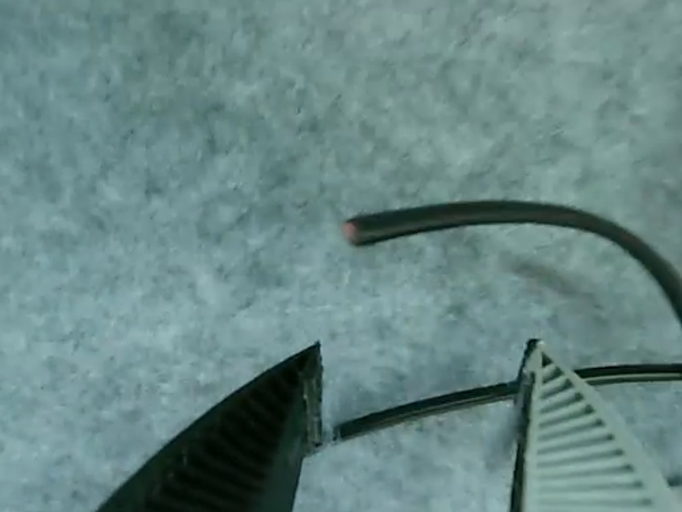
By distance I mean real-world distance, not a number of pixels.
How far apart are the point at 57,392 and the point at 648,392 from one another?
5.37 inches

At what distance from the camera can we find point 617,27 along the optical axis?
5.13 inches

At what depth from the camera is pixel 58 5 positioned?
4.78 inches

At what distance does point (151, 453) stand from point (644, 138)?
13.1 cm

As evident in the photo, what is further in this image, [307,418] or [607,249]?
[607,249]

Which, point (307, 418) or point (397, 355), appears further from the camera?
point (397, 355)

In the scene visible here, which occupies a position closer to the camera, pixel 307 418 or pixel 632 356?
pixel 307 418

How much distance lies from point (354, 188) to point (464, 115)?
0.028m

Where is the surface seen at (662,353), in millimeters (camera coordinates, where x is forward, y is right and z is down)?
(141, 77, 23)

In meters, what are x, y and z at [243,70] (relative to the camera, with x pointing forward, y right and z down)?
(0.125, -0.020, -0.038)

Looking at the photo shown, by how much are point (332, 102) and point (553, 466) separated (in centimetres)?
8.2

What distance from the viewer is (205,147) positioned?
0.127m

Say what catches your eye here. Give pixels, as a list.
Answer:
- thin black cable (422, 405)

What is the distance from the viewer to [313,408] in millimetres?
117

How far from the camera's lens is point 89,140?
0.410ft

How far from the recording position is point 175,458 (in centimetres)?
9.2

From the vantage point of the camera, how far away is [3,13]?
4.75 inches

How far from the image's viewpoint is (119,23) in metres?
0.122
